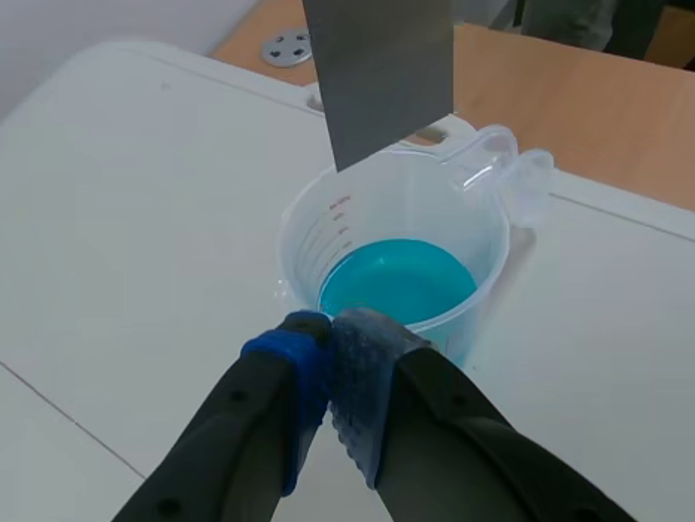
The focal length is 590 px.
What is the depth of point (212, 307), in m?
0.341
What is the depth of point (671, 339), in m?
0.275
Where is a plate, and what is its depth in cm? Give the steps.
Position in the image: (376, 39)
Edge pixels: (314, 58), (453, 56)
Span in pixels = √((453 − 314)² + (58 − 56)²) = 139 px
True span ≈ 5.0 cm
Distance from the camera = focal length × true span ÷ span in pixels = 590 × 5.0 ÷ 139 = 21.2 cm
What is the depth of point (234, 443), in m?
0.082
